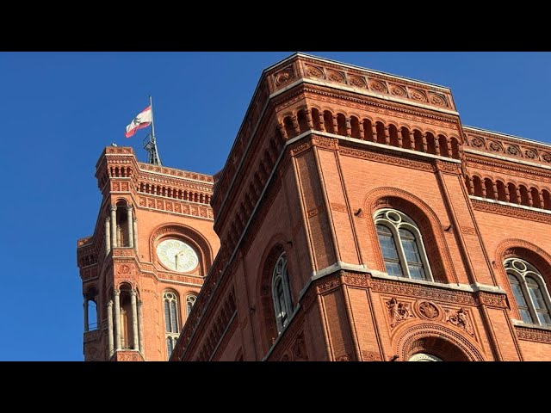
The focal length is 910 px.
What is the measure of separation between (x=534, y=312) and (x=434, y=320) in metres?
4.14

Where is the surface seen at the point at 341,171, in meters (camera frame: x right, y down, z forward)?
(1.43, -0.76, 19.80)

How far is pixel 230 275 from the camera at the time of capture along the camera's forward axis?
2409 centimetres

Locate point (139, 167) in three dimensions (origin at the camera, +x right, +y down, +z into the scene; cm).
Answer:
(-689, -199, 4619)

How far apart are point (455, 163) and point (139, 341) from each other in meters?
21.9

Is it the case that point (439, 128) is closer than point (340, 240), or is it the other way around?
point (340, 240)

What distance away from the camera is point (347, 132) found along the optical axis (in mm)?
20625

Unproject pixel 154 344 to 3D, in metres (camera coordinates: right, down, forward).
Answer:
(-5.35, 6.11, 40.22)

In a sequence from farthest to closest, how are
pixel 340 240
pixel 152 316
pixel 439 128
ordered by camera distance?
pixel 152 316 → pixel 439 128 → pixel 340 240

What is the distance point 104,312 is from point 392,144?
25.4 m

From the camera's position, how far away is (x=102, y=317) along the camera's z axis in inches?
1698

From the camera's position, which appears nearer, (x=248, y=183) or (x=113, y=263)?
(x=248, y=183)

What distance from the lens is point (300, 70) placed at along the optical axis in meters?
21.2

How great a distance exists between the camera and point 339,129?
2067 centimetres

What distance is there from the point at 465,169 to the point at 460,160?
1019 mm

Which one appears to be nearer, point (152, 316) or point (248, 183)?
point (248, 183)

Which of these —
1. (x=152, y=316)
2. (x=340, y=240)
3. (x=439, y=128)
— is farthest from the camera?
(x=152, y=316)

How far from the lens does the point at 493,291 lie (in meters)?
18.9

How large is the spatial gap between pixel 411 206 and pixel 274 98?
13.2ft

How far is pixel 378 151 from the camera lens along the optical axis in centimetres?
2084

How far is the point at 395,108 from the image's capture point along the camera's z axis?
2147 cm

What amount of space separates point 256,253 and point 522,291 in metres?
6.34

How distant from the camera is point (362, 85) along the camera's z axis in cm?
2169
